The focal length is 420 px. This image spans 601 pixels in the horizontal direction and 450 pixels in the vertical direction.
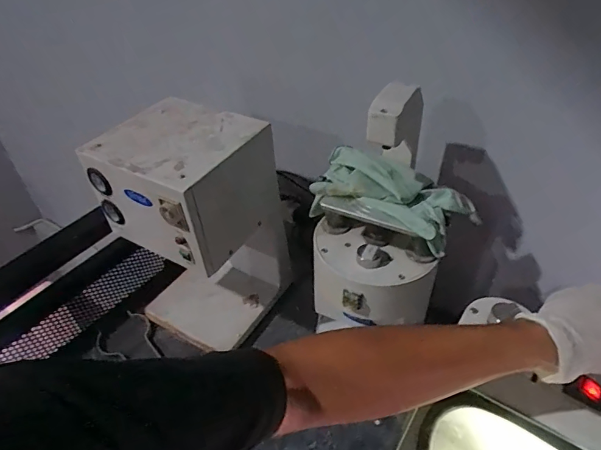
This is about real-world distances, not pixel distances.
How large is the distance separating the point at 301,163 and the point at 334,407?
0.594 metres

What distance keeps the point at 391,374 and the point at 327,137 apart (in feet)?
1.863

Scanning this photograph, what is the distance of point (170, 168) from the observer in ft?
2.090

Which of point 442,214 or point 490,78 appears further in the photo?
point 490,78

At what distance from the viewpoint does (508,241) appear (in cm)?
77.0

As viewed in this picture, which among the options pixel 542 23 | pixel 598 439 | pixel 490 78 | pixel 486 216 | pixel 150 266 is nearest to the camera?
pixel 598 439

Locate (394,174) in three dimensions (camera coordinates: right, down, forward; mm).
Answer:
(142, -76, 639)

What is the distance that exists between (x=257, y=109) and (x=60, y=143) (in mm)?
318

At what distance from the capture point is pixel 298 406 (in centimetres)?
38.2

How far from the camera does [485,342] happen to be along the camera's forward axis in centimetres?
38.4

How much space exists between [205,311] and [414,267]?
50.0cm

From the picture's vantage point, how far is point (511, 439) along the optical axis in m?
0.585

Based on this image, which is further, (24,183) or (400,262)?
(24,183)

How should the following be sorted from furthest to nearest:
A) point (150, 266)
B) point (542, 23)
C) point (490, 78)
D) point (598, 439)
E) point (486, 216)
point (150, 266) → point (486, 216) → point (490, 78) → point (542, 23) → point (598, 439)

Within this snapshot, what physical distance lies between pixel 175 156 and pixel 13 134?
0.778ft

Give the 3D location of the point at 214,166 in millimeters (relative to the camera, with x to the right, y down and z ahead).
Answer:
(-130, -88, 641)

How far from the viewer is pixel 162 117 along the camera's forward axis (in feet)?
2.441

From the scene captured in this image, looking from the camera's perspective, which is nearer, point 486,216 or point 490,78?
point 490,78

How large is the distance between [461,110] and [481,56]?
0.279 feet

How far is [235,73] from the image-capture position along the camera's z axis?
23.87 inches

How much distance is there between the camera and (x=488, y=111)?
0.701 m

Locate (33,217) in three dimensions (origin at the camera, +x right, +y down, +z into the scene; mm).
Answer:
(-490, -14, 779)

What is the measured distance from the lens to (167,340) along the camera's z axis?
849 millimetres
